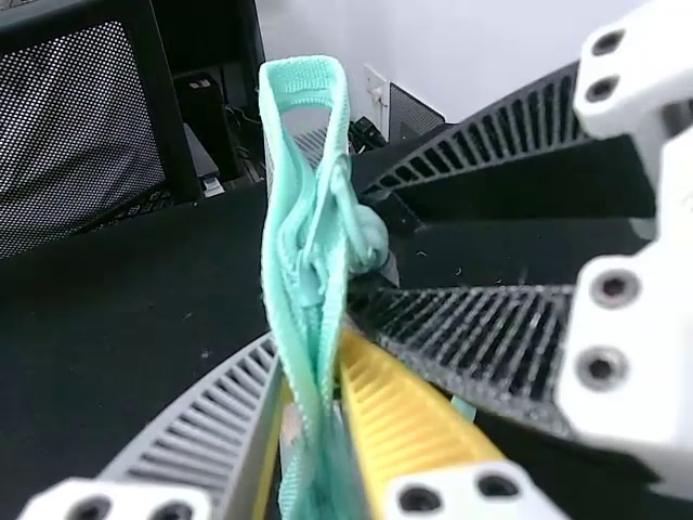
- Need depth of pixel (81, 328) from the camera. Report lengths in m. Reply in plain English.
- The distance between the lens and pixel (81, 328) is 0.342 metres.
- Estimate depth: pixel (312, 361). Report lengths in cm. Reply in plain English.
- Pixel (312, 361) appears at a camera distance of 10.3 centimetres.
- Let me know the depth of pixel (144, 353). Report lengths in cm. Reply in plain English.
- Pixel (144, 353) is at a depth of 32.2 centimetres.
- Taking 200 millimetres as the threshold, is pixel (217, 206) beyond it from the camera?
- yes
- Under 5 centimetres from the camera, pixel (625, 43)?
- no
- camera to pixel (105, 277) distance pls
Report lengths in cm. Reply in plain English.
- Along the camera's viewing axis, pixel (105, 277) is 37.4 centimetres out.
